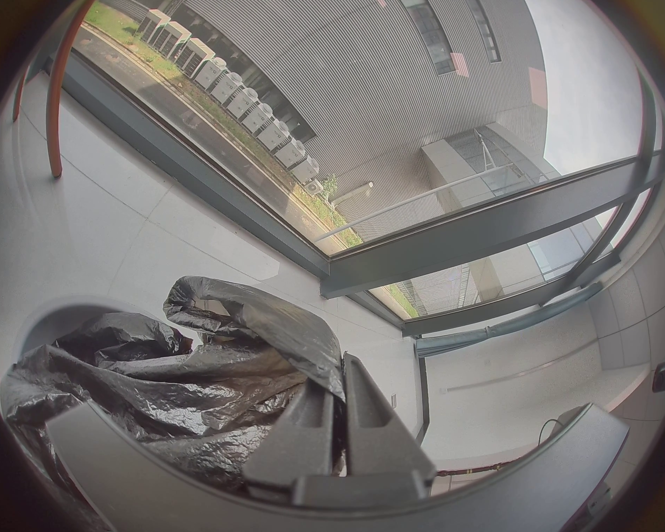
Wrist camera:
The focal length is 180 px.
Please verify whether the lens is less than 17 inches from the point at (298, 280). no
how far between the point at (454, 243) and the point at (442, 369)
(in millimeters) 2524 millimeters
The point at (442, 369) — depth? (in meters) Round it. 2.15 meters
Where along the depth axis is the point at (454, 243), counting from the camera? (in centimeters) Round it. 54 centimeters
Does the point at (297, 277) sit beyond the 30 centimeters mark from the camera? yes
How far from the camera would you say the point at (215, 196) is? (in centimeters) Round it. 41 centimeters
